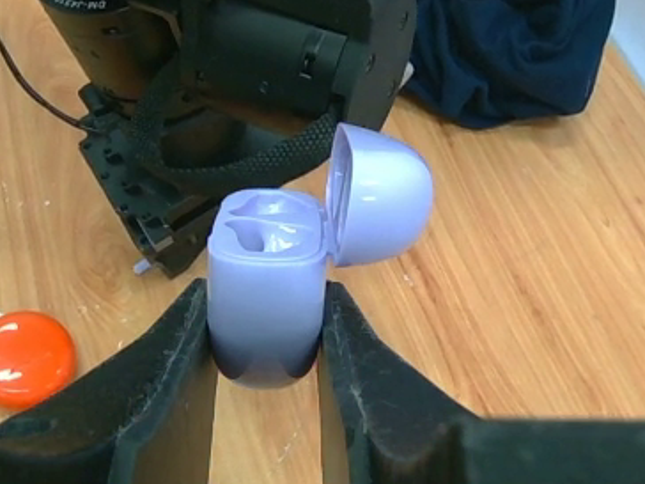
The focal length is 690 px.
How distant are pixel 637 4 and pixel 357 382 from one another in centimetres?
73.7

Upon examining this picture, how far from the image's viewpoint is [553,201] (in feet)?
1.81

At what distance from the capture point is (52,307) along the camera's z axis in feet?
1.20

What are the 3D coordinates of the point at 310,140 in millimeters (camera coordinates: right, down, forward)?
(-4, -31, 211)

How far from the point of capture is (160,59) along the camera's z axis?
0.24 metres

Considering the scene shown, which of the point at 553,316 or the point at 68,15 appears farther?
the point at 553,316

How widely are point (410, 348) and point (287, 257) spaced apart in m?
0.34

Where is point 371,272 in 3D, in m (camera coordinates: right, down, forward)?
(0.031, 0.019, 0.454)

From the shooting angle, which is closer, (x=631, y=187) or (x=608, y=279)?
(x=608, y=279)

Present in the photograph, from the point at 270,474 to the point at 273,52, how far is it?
244 mm

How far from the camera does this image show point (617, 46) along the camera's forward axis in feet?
2.31

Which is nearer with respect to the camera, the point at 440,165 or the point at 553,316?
the point at 553,316

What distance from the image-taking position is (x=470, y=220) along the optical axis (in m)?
0.51

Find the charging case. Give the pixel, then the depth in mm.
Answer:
(266, 272), 109 mm

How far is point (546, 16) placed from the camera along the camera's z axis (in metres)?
0.51

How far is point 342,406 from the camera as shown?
0.278ft

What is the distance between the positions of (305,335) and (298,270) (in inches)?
0.51

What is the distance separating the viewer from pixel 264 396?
0.39 metres
